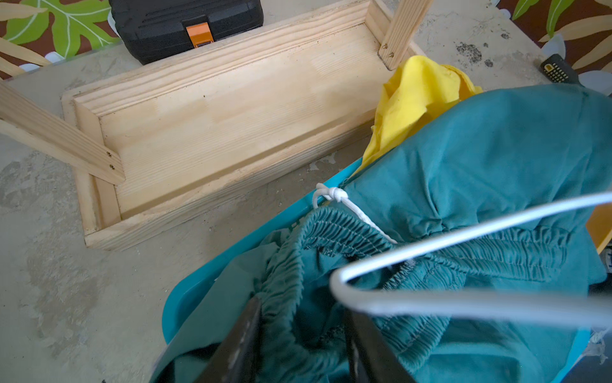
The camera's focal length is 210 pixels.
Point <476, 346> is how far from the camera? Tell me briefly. Around 0.147m.
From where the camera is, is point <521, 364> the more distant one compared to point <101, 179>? no
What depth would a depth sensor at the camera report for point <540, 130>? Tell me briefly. Maybe 0.180m.
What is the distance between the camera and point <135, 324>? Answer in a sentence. Its depth is about 0.281m.
